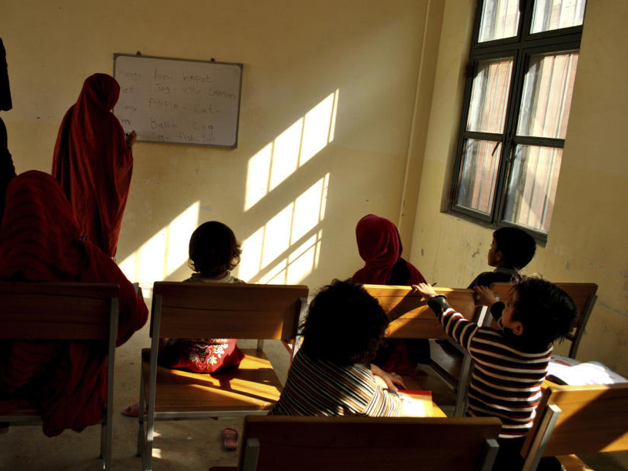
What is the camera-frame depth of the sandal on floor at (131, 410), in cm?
258.4
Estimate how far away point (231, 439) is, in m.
2.408
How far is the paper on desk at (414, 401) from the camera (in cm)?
149.6
